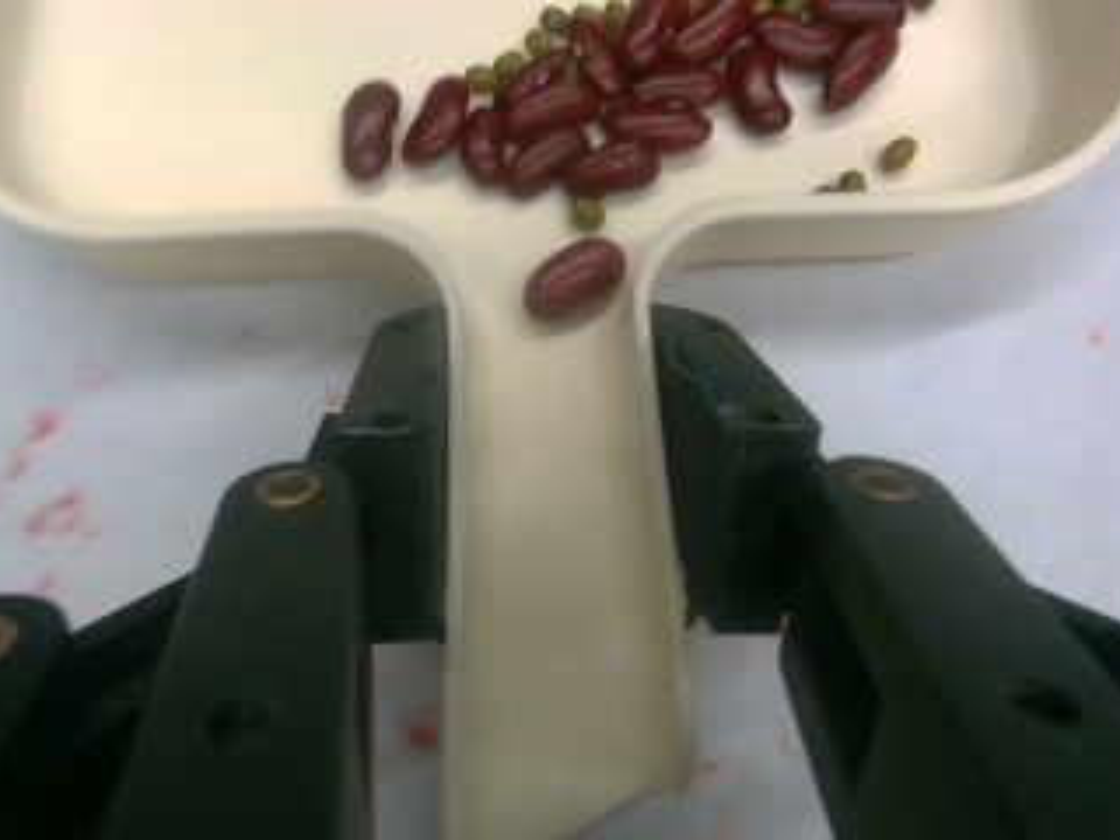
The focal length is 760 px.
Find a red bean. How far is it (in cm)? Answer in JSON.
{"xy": [582, 271], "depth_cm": 10.3}
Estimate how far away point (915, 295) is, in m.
0.118
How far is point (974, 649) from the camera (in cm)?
5.1
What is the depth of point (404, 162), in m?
0.115
